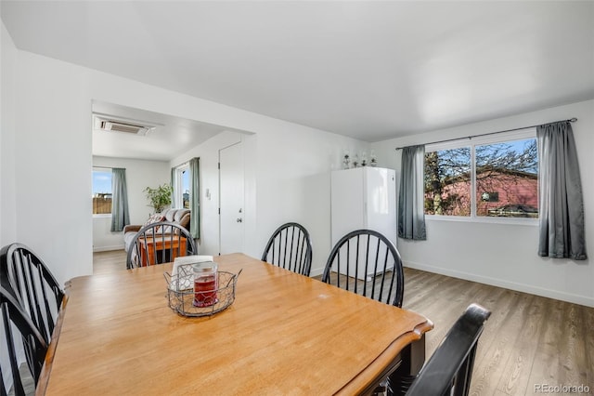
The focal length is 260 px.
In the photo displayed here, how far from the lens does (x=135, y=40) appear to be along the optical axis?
5.84 feet

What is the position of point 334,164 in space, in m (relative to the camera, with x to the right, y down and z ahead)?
(0.63, -0.57, 4.31)

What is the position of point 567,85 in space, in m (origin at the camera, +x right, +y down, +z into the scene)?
(2.60, -1.07, 2.48)

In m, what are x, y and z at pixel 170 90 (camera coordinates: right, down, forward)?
(-1.26, -1.07, 2.57)

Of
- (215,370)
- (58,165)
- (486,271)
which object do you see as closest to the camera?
(215,370)

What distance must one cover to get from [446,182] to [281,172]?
2578 millimetres

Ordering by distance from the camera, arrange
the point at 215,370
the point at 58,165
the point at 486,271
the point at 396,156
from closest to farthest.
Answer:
1. the point at 215,370
2. the point at 58,165
3. the point at 486,271
4. the point at 396,156

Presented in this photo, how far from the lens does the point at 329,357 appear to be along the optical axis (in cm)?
72

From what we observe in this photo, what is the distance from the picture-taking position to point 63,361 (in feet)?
2.30

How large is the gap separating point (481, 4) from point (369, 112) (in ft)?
5.79

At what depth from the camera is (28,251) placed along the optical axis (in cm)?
115

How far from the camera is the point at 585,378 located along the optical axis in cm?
165

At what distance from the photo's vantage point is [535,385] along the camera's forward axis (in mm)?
1619

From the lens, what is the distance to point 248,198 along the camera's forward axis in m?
3.43

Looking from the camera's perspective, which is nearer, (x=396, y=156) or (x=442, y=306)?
(x=442, y=306)

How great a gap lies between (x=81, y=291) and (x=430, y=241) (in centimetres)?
428

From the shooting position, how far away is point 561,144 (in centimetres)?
290

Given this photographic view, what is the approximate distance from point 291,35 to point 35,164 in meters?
2.10

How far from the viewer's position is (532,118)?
3188 millimetres

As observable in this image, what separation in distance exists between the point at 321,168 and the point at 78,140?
2958 mm

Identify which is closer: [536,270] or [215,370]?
[215,370]

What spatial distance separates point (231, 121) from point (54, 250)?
201 cm

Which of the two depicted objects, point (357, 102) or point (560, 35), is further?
point (357, 102)
